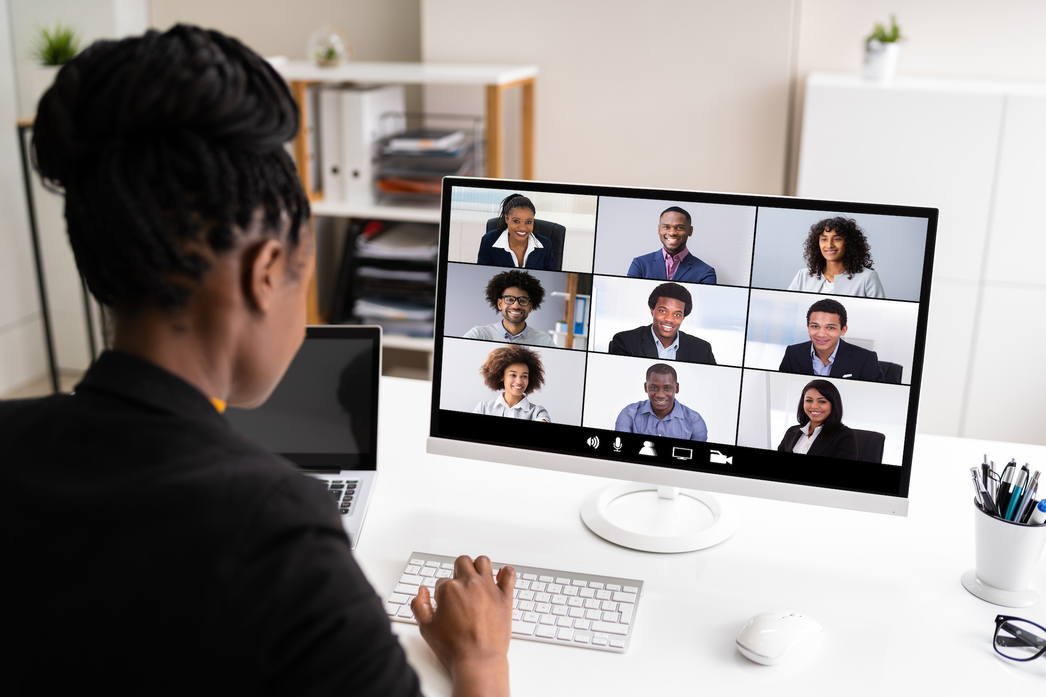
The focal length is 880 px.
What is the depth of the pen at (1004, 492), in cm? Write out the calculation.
Edges: (1011, 459), (999, 516)
Actual span across the view ≈ 7.1 cm
Span in pixels = √((1011 - 999)² + (516 - 459)²) = 58 px
Distance from the camera = focal length · actual span / span in pixels = 880 · 7.1 / 58 = 107.7 cm
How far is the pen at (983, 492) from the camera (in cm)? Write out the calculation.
Edges: (973, 466), (997, 516)
Actual span across the view ≈ 6.8 cm
Span in pixels = √((997 - 973)² + (516 - 466)²) = 55 px
Distance from the camera = focal length · actual span / span in pixels = 880 · 6.8 / 55 = 108.8 cm
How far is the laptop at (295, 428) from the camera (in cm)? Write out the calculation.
Edges: (352, 326), (352, 549)
Actual span across the view ≈ 32.8 cm
Span in pixels = 549 - 326 = 223 px
Distance from the camera = focal length · actual span / span in pixels = 880 · 32.8 / 223 = 129.4 cm
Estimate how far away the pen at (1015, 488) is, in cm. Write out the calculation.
Edges: (1028, 463), (1007, 520)
Actual span across the view ≈ 7.3 cm
Span in pixels = √((1028 - 1007)² + (520 - 463)²) = 61 px
Distance from the camera = focal length · actual span / span in pixels = 880 · 7.3 / 61 = 105.3 cm
